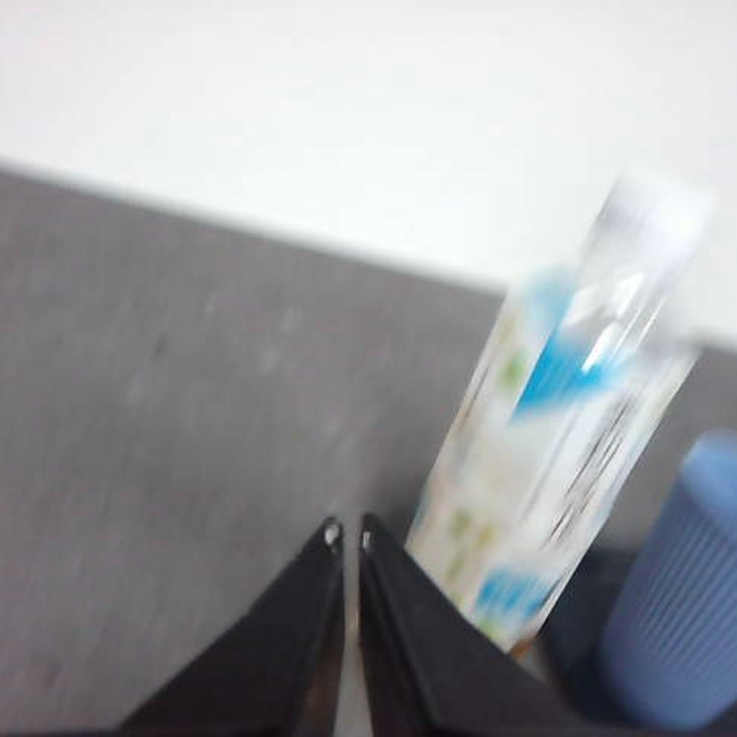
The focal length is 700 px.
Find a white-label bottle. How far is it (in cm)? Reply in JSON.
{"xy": [559, 423], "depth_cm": 22.1}
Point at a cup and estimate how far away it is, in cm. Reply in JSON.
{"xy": [720, 604], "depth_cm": 28.6}
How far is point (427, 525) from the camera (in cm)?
26.9
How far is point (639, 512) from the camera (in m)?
0.471
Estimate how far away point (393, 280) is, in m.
0.722
